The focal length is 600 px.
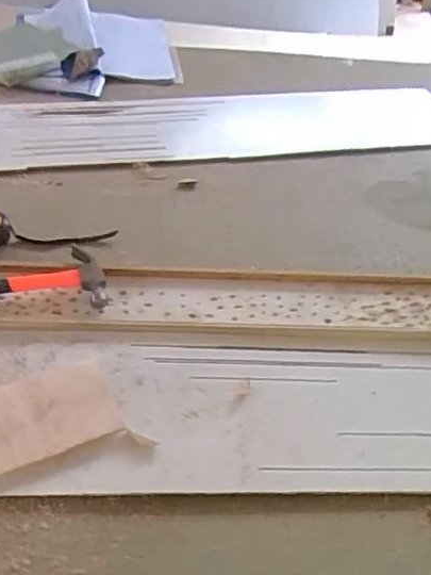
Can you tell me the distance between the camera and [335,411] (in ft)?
2.395

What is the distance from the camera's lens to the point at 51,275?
2.586 ft

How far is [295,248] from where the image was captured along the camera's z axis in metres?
0.982

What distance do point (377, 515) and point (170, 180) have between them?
621 mm

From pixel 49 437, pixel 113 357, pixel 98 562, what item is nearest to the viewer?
pixel 98 562

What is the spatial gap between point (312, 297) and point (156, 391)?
0.882 feet

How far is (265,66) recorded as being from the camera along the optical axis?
1.406 m

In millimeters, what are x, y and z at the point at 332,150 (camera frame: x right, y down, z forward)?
(211, -250, 1145)

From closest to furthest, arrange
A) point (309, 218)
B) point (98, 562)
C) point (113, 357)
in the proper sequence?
point (98, 562)
point (113, 357)
point (309, 218)

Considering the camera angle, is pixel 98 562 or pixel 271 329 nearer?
pixel 98 562

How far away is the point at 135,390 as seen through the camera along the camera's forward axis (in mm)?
712

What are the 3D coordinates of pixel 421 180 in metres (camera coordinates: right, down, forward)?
(0.361, -0.187, 1.110)

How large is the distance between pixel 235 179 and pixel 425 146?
1.291ft

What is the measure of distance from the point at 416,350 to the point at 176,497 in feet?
1.255

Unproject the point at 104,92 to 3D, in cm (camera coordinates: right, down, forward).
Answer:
(-23.3, -40.5, 126.3)

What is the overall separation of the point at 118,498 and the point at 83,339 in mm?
212

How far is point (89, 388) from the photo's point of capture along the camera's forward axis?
2.244 ft

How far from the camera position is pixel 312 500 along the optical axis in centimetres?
65.6

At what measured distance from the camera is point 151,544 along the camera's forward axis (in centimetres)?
59.7

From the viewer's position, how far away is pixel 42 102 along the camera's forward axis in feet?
3.721

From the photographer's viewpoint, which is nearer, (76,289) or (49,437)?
(49,437)

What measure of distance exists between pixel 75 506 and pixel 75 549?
1.78 inches
